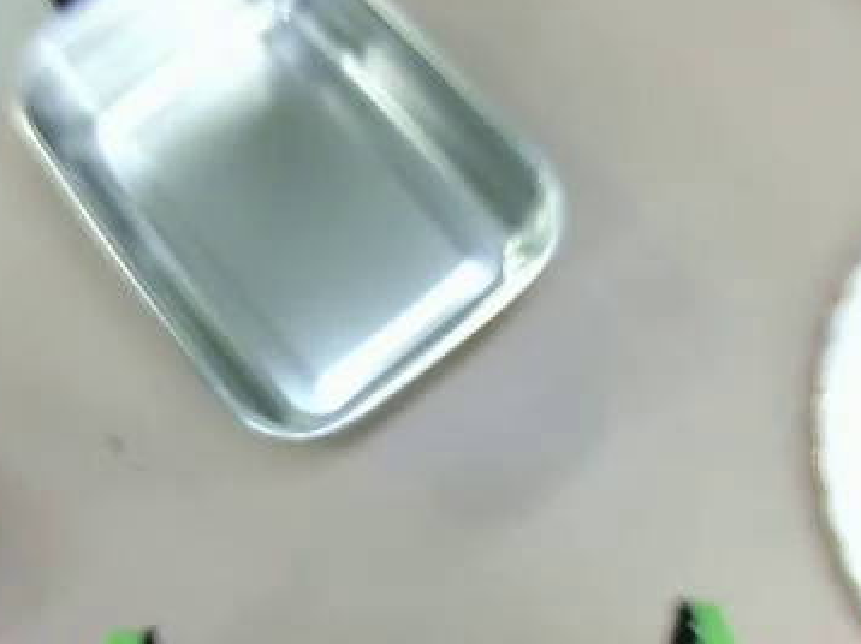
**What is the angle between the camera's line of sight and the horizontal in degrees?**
76 degrees

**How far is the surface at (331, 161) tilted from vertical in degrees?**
89 degrees

